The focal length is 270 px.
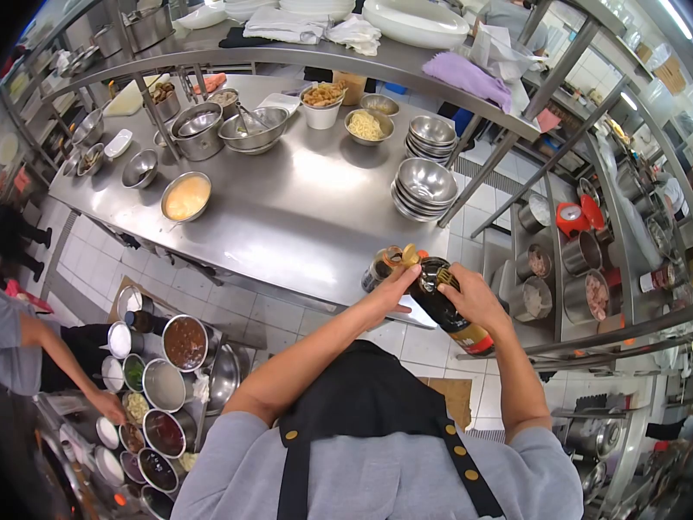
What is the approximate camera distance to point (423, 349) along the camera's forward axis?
4.982 ft

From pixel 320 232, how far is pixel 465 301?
47.1 cm

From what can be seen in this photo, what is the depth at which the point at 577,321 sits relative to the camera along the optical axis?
0.706 metres

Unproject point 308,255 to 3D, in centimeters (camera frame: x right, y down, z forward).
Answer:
(-10.5, -1.3, 72.8)

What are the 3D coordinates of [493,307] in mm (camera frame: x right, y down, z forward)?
(234, 77, 375)

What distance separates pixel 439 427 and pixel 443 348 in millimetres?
1401

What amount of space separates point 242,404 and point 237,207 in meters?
0.628

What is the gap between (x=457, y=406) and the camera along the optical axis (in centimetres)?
143.5

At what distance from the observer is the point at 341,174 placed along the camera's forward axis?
84.7 cm

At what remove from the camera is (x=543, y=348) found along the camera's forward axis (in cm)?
111.0

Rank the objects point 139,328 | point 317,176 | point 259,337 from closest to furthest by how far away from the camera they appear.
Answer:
point 139,328, point 317,176, point 259,337

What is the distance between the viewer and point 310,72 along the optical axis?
1.123m

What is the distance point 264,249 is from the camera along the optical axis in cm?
72.3

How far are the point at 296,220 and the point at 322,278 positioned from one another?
192mm

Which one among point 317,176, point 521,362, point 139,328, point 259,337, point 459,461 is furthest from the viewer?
point 259,337

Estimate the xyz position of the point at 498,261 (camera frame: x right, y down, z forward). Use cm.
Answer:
(97.5, 1.1, 151.1)

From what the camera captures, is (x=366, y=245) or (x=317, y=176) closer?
(x=366, y=245)

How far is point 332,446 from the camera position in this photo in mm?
237

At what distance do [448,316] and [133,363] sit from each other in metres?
0.966

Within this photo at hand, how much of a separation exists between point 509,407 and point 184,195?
0.968 metres

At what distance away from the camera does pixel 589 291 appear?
2.197 ft

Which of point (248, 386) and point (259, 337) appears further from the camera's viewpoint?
point (259, 337)

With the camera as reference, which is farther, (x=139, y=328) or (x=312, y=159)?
(x=312, y=159)
